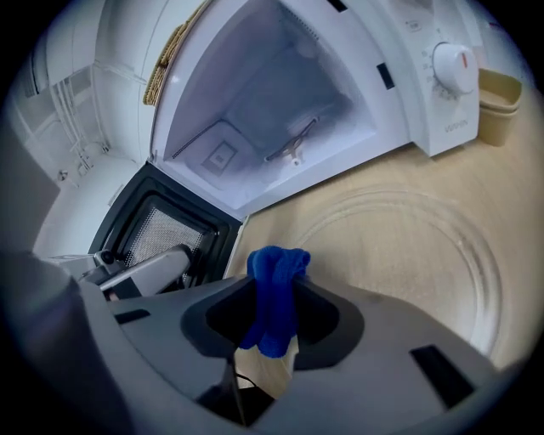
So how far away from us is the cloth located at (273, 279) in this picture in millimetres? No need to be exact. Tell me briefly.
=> Around 94mm.
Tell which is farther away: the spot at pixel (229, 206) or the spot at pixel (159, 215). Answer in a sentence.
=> That's the spot at pixel (229, 206).
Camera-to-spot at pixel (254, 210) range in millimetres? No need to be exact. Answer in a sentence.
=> It's about 268mm away.
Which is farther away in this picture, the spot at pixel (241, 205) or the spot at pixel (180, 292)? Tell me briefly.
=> The spot at pixel (241, 205).
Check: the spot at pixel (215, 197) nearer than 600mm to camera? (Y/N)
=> Y
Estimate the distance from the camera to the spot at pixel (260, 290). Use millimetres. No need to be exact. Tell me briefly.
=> Approximately 94mm.
